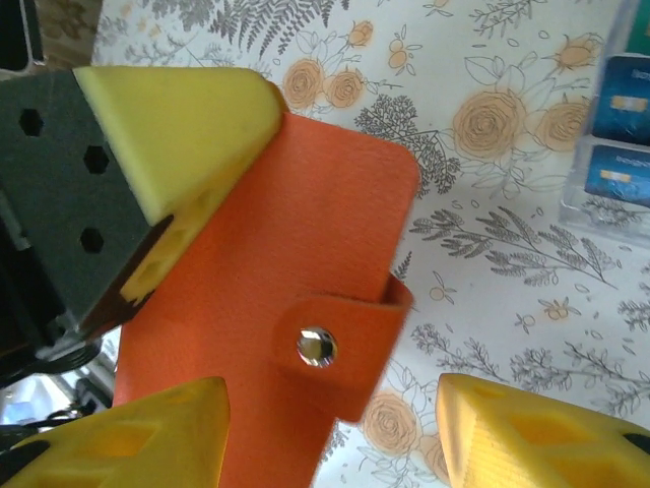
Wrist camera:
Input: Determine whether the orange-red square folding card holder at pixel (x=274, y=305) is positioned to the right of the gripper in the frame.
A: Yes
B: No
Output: B
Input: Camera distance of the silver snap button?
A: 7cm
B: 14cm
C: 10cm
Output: C
